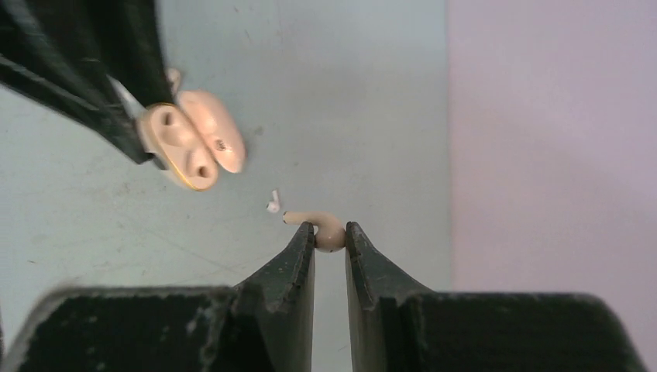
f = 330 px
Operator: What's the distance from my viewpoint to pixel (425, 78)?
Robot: Around 65.7 centimetres.
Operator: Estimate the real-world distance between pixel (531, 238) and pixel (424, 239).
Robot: Around 19.3 centimetres.
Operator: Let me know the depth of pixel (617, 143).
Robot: Around 50.2 centimetres.
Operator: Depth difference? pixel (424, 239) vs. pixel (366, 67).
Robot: Around 11.7 centimetres.
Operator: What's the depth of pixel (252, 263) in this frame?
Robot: Around 44.3 centimetres.
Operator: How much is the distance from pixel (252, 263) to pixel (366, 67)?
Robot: Around 36.1 centimetres.
